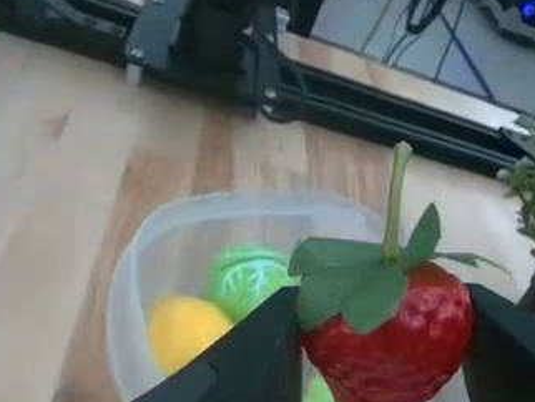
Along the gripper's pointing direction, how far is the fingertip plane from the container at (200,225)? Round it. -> approx. 17 cm
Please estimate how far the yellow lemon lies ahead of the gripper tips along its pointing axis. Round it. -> approx. 10 cm
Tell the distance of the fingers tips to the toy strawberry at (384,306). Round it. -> approx. 2 cm
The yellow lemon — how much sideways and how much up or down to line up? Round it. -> 7 cm left, 7 cm down
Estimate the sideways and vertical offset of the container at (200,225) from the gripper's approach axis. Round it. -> 8 cm left, 5 cm down
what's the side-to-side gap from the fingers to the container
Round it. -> 8 cm left
